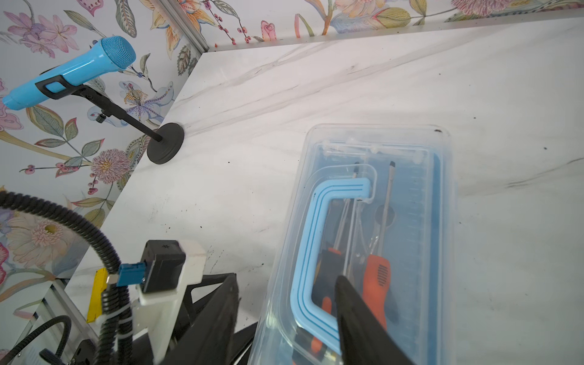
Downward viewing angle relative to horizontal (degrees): 60 degrees
